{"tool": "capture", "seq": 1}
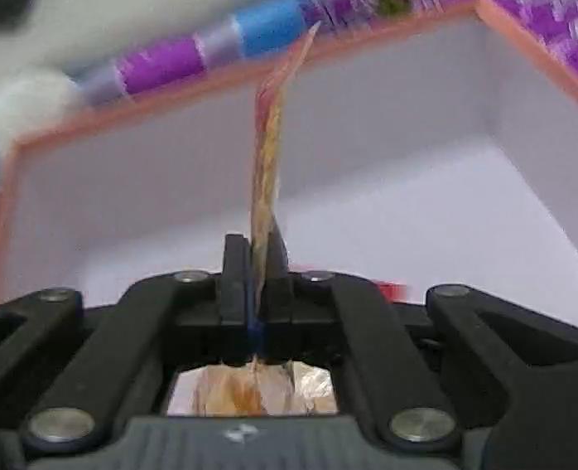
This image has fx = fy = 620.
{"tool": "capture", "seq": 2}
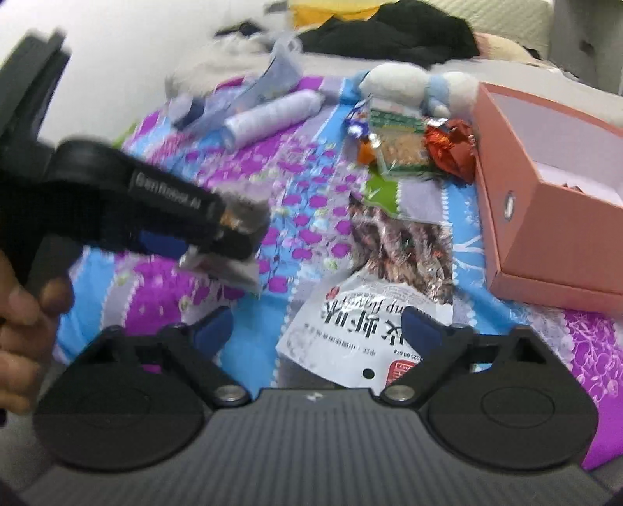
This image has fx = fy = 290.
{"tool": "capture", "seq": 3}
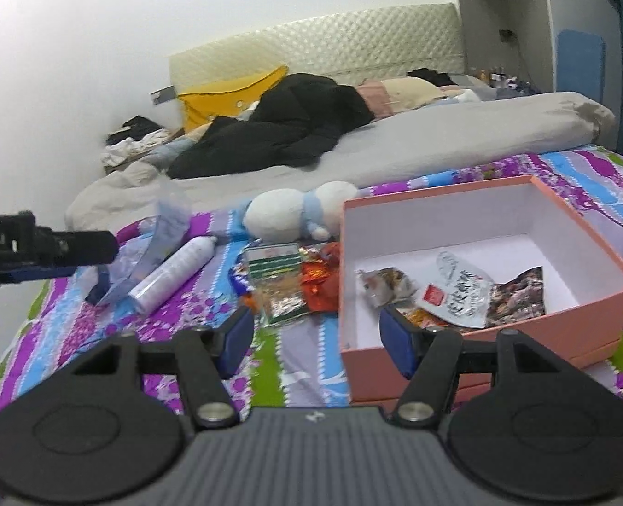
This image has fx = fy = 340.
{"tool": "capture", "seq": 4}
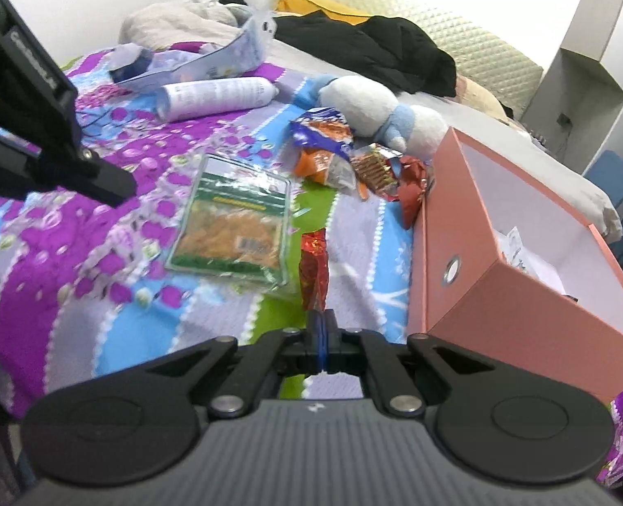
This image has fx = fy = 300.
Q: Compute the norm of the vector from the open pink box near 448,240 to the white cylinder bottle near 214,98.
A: Best guess: 38.3 cm.
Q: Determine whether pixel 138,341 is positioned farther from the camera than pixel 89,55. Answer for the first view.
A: No.
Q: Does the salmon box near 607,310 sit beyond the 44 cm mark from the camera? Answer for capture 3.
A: No.
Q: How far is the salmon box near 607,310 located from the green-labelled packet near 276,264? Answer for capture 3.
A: Roughly 48.1 cm.
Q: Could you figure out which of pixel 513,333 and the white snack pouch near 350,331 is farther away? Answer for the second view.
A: Probably the white snack pouch near 350,331.
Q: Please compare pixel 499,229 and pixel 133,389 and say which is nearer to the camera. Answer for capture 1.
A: It's pixel 133,389.
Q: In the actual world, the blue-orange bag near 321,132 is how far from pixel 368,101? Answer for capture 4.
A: Somewhere around 11.9 cm.
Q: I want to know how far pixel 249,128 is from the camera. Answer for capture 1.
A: I'd estimate 41.0 cm.
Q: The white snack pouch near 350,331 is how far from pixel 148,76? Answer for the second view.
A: It's about 154.8 cm.
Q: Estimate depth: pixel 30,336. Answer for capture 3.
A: It's roughly 57.0 cm from the lens.
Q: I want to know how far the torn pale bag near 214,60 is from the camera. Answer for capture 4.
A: 38.2 cm from the camera.
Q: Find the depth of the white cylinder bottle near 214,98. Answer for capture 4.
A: The depth is 40.4 cm.
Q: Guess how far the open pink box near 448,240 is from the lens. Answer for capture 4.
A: Roughly 24.7 cm from the viewpoint.
